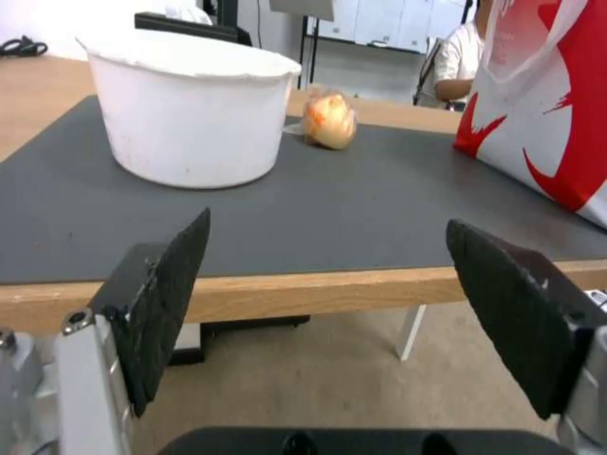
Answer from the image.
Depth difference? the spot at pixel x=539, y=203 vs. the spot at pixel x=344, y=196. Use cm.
approx. 7.6 cm
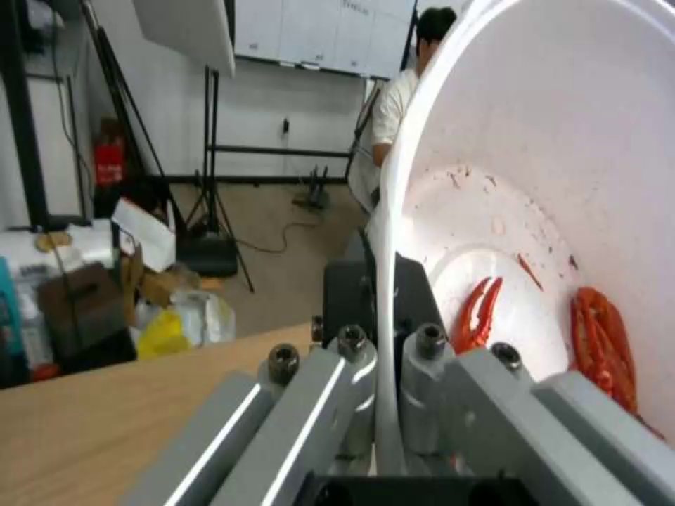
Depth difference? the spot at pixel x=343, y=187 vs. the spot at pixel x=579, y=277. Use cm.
approx. 336.6 cm
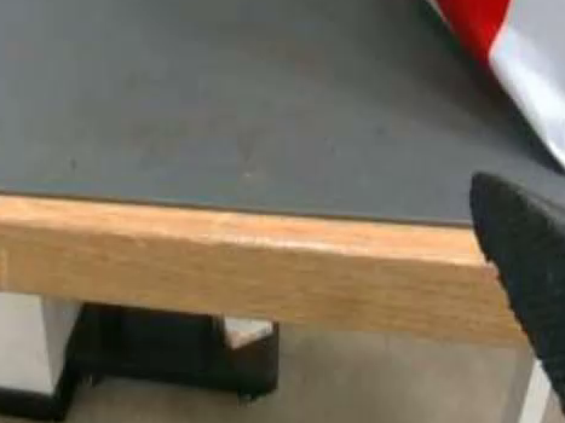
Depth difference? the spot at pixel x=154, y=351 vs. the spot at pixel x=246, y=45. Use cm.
approx. 90.6 cm
